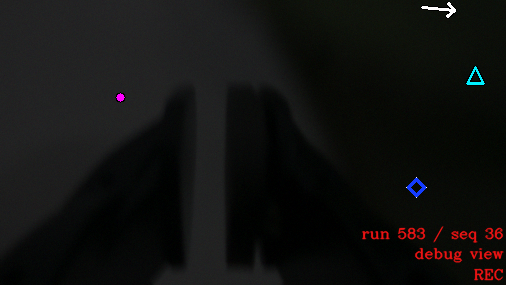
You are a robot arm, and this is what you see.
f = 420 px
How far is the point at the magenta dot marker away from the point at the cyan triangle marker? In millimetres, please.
~151 millimeters
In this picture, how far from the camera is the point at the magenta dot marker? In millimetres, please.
~199 millimeters
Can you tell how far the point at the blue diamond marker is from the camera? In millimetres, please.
~175 millimeters
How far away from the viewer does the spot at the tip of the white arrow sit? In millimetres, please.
~160 millimeters
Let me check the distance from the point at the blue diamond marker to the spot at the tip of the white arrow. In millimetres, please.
~69 millimeters
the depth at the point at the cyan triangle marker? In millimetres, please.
~162 millimeters
